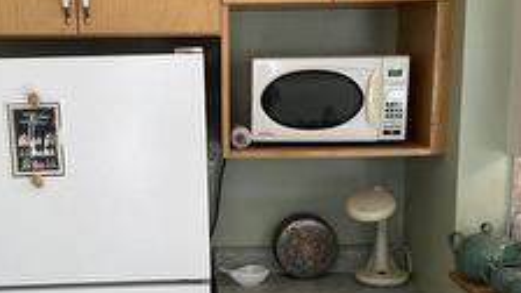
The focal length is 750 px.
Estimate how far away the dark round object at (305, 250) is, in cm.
249.2
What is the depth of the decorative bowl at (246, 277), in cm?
243.2
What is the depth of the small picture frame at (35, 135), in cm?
168.3
